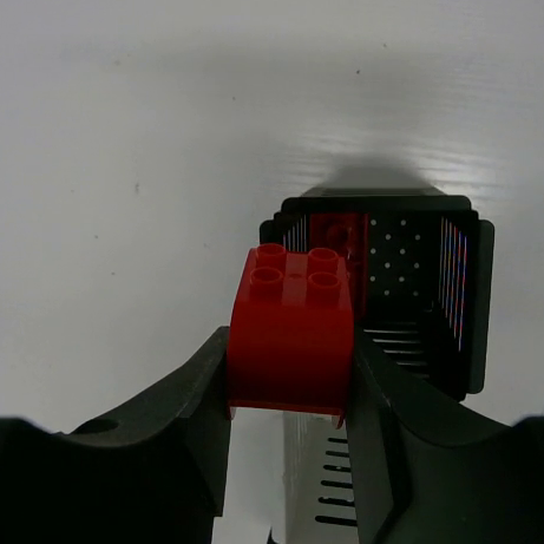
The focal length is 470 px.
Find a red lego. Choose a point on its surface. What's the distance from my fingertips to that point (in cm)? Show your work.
Where the fingertips would meet: pixel (287, 334), depth ≈ 14.9 cm
Red lego: pixel (292, 322), depth ≈ 12.1 cm
Ahead = object depth − fingertip depth = 12.1 − 14.9 = -2.8 cm
Right of the fingertips ≈ 0.2 cm
Down from the fingertips ≈ -0.7 cm
Total distance = √(ahead² + right² + down²) = √((-2.8)² + 0.2² + (-0.7)²) = 2.9 cm
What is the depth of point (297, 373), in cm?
12.0
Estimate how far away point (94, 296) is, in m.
0.319
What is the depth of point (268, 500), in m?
0.338
